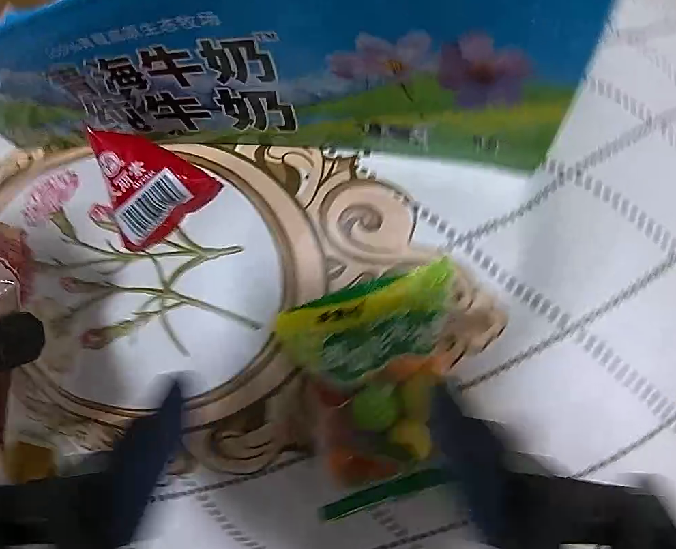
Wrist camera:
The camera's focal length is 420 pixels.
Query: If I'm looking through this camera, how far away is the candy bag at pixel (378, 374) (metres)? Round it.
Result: roughly 0.17 m
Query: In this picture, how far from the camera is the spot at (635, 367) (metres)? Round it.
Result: roughly 0.14 m
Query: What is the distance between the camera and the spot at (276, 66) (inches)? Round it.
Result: roughly 6 in
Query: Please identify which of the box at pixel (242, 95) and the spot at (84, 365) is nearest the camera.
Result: the box at pixel (242, 95)
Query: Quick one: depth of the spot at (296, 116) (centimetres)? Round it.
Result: roughly 18 cm
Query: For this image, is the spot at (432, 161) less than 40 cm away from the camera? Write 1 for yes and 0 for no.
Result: 1
